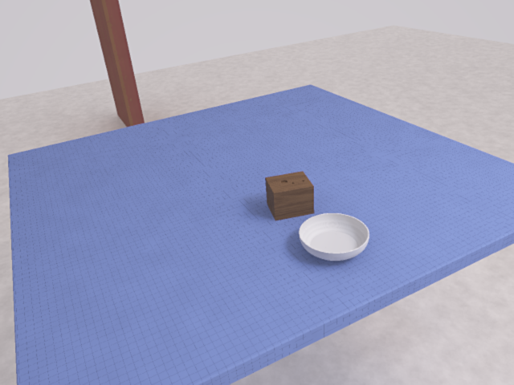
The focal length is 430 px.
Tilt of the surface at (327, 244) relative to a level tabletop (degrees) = 0 degrees
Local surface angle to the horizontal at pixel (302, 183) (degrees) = 1 degree
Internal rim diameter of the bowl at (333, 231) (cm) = 10.7cm
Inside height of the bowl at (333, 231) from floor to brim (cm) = 2.6cm
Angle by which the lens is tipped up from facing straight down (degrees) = 60 degrees
